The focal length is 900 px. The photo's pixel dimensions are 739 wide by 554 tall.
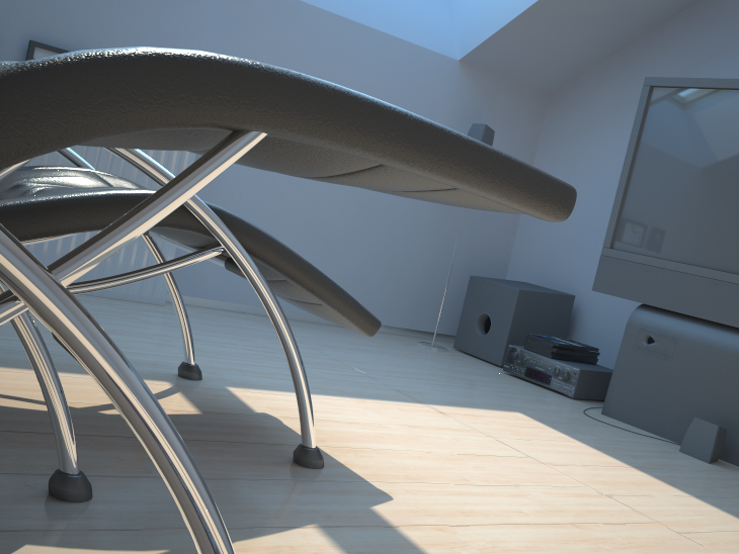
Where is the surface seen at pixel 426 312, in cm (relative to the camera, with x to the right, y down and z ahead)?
(32, 20, 497)

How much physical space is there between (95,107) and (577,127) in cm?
444

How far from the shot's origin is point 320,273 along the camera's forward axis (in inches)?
81.8

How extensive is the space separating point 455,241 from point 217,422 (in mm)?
2900

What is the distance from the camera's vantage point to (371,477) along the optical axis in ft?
6.83

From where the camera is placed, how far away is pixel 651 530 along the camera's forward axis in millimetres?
2155

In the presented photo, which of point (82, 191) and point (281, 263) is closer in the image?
point (82, 191)

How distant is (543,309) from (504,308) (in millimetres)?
209

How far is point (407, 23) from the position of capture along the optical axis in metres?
4.65

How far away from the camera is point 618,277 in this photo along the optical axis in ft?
12.6

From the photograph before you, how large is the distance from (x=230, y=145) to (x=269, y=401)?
1.83 meters

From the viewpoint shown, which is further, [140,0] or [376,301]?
[376,301]

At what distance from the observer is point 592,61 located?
15.9 feet

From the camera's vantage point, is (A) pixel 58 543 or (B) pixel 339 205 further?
(B) pixel 339 205

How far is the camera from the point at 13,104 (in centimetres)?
74

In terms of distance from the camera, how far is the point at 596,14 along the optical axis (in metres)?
4.45

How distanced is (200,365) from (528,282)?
2.60 metres

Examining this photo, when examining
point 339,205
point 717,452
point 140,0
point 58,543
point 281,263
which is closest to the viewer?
point 58,543

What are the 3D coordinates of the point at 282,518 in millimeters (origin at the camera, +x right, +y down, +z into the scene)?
(-164, 457, 1691)

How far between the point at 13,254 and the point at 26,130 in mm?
105

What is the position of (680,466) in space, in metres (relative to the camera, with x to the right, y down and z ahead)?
(1.06, 0.65, 3.01)

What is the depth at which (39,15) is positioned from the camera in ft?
12.1

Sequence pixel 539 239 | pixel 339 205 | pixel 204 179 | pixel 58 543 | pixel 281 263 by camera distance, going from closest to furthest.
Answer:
pixel 204 179 < pixel 58 543 < pixel 281 263 < pixel 339 205 < pixel 539 239
